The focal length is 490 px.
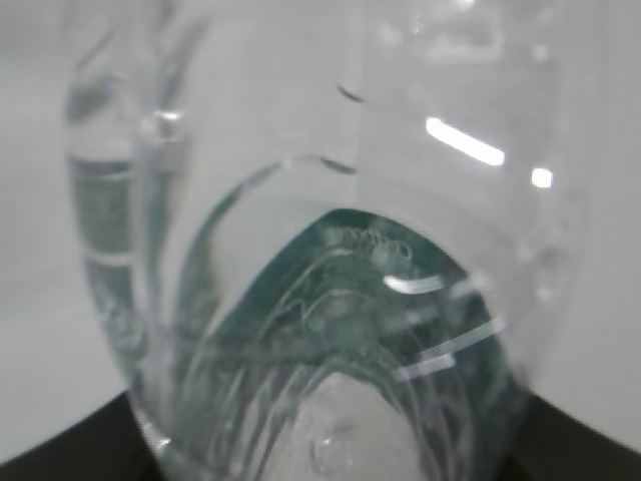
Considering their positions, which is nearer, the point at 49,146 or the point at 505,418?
the point at 505,418

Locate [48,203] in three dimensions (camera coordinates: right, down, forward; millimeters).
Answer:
(-121, -8, 219)

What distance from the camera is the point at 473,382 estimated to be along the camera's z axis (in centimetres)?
8.4

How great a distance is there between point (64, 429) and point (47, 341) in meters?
0.056

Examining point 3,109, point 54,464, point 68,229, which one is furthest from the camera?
point 68,229

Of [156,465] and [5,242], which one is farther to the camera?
[5,242]

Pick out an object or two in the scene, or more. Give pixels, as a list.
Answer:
- bottle [301,251]

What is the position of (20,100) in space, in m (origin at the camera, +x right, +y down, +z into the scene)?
(-0.119, -0.048, 0.196)

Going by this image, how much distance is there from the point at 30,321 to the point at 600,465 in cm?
23.2

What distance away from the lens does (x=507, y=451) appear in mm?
65

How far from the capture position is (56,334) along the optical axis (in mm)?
239

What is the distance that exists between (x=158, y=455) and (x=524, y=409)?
55mm

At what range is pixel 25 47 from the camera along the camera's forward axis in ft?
0.632

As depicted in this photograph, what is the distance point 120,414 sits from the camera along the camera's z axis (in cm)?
7.5

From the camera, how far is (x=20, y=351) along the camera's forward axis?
220 millimetres

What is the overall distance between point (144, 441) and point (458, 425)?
0.051 m

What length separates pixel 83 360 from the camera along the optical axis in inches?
10.28

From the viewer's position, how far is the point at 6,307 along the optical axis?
0.209 m
